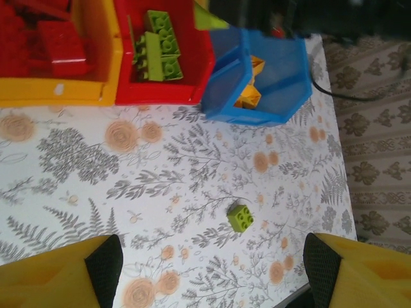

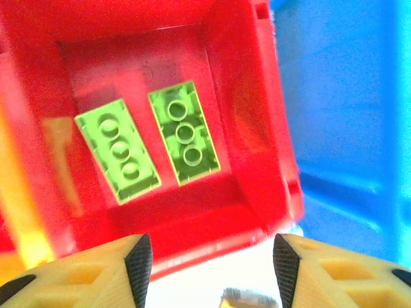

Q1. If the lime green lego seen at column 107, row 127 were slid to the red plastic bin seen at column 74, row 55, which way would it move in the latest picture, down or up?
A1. up

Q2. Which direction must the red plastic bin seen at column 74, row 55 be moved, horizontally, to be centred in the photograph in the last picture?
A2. right

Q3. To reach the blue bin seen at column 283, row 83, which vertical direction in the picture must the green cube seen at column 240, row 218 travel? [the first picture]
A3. up

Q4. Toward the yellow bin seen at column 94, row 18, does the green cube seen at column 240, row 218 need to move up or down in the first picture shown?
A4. up

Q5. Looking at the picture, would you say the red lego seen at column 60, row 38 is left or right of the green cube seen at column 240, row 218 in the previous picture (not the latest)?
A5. left

